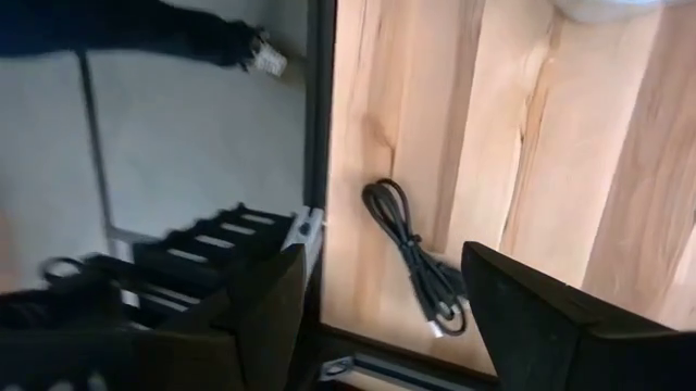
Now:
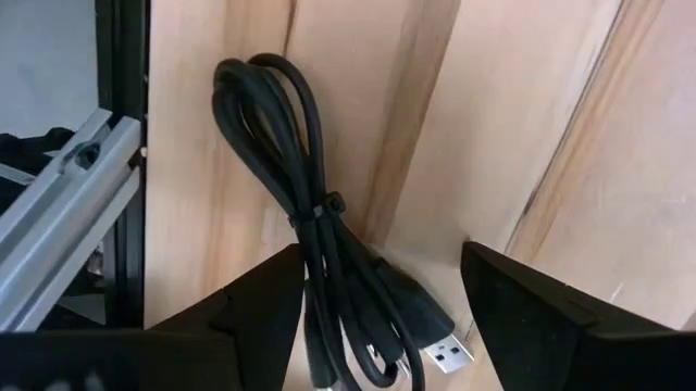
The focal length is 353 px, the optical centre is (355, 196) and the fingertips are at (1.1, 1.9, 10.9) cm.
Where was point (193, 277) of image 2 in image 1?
[350, 277]
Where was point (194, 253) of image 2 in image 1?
[351, 265]
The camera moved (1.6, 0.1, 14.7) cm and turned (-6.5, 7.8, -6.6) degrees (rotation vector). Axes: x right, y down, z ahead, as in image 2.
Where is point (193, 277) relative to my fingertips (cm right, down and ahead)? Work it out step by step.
Same point in image 1: (350, 277)
Lens distortion: small
Without the rotation = (350, 277) rotated by (6.5, -7.8, 6.6) degrees = (295, 233)
Parallax in x = 295 - 193 = 102 px
Pixels from centre = 295 - 355 = -60 px
Depth = (focal length * move right - pixels from centre * move ahead) / parallax = (353 * 1.6 - (-60) * 14.7) / 102 = (564.8 - (-882)) / 102 = 1446.8 / 102 = 14.2 cm
Right of the camera = (x - centre x) * depth / focal length = (193 - 355) * 14.2 / 353 = -6.5 cm
Down from the camera = (y - centre y) * depth / focal length = (277 - 196) * 14.2 / 353 = 3.3 cm
Offset = (right, down, depth) - fingertips = (-6.5, 3.3, 14.2) - (1.1, 1.9, 10.9) = (-7.6, 1.4, 3.3) cm
Between the fingers? no
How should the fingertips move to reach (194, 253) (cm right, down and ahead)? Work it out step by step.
Same point in image 1: (351, 265)
Lens distortion: small
Without the rotation = (351, 265) rotated by (6.5, -7.8, 6.6) degrees = (297, 221)
Parallax in x = 297 - 194 = 103 px
Pixels from centre = 297 - 355 = -58 px
Depth = (focal length * move right - pixels from centre * move ahead) / parallax = (353 * 1.6 - (-58) * 14.7) / 103 = (564.8 - (-852.6)) / 103 = 1417.4 / 103 = 13.8 cm
Right of the camera = (x - centre x) * depth / focal length = (194 - 355) * 13.8 / 353 = -6.3 cm
Down from the camera = (y - centre y) * depth / focal length = (253 - 196) * 13.8 / 353 = 2.2 cm
Offset = (right, down, depth) - fingertips = (-6.3, 2.2, 13.8) - (1.1, 1.9, 10.9) = (-7.4, 0.3, 2.9) cm
Between the fingers? no
